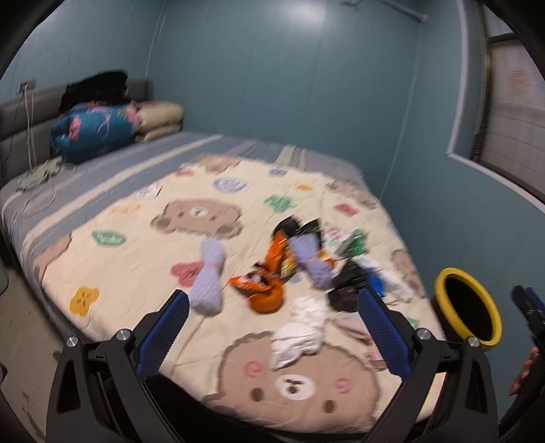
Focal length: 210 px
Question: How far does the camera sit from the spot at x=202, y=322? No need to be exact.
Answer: 27 cm

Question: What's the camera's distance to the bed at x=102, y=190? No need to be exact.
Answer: 62 cm

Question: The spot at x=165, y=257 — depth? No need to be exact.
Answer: 37 cm

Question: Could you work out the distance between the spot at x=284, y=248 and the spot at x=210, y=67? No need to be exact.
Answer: 205 cm

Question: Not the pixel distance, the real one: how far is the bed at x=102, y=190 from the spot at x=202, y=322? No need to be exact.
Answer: 74 cm

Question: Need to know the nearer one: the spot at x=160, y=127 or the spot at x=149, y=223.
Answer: The spot at x=149, y=223

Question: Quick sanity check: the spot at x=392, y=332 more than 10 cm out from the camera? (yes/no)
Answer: No

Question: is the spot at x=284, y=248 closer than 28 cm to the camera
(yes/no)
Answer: No

